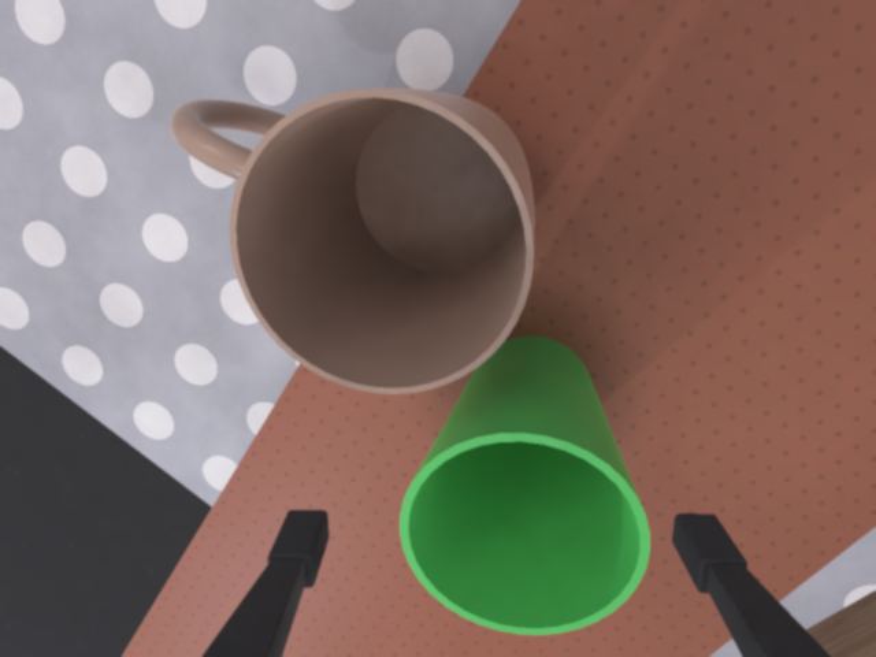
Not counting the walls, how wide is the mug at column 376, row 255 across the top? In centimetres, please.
8.1
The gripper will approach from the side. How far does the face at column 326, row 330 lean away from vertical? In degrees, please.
1
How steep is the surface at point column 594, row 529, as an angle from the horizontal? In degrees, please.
83
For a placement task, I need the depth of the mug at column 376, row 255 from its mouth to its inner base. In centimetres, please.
10.4
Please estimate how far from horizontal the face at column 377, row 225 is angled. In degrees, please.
1
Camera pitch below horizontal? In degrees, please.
66
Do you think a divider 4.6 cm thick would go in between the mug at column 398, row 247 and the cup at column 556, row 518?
No
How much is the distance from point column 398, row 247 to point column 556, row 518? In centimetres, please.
13.2
